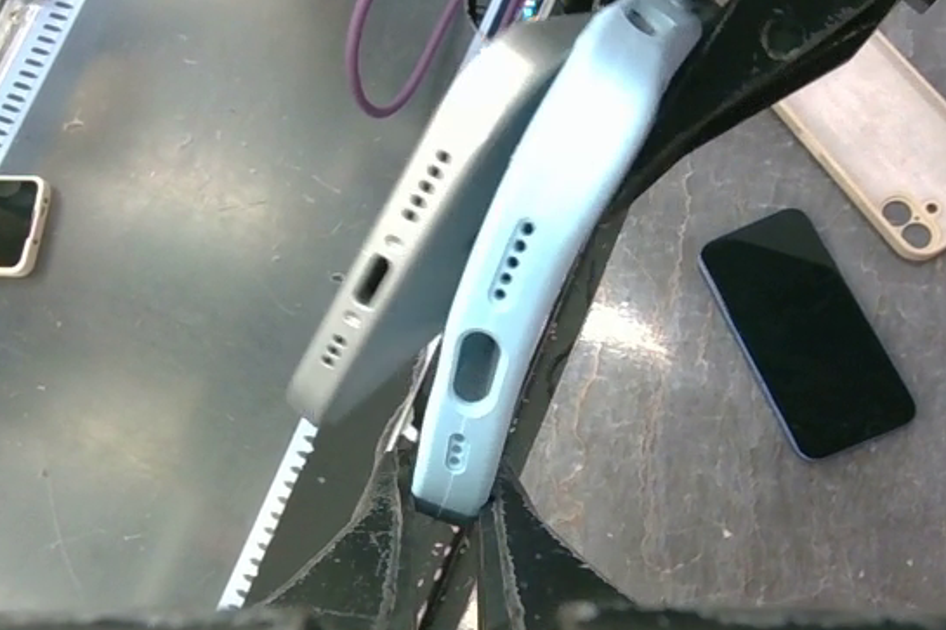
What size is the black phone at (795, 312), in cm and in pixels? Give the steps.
Real size: about 14.4 cm
Edges: (749, 225), (863, 442)
Apparent size = sqrt((863 - 749)^2 + (442 - 225)^2) = 245 px
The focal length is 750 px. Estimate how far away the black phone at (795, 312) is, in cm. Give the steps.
Depth = focal length * real size / apparent size = 750 * 14.4 / 245 = 44.1 cm
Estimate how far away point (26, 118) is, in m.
0.604
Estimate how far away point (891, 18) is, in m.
0.471
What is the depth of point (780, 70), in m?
0.147
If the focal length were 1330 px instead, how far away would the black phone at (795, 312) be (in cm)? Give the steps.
Depth = focal length * real size / apparent size = 1330 * 14.4 / 245 = 78.2 cm
